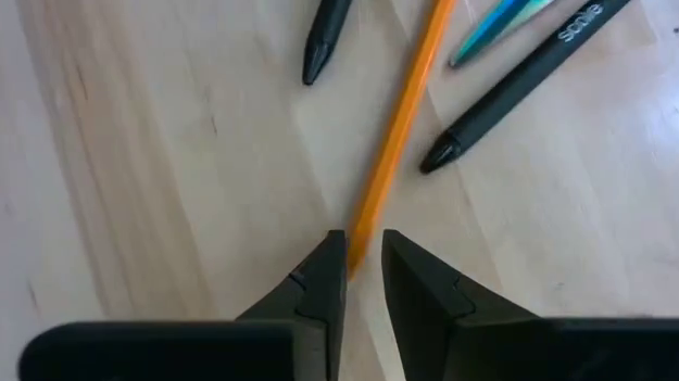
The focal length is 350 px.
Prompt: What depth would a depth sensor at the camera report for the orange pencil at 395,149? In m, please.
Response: Depth: 0.117 m.

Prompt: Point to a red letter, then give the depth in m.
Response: I don't see any red letter in this image.

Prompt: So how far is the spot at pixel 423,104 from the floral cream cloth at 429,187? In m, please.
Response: I can't see the floral cream cloth here.

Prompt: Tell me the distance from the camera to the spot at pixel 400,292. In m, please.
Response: Close to 0.086 m.

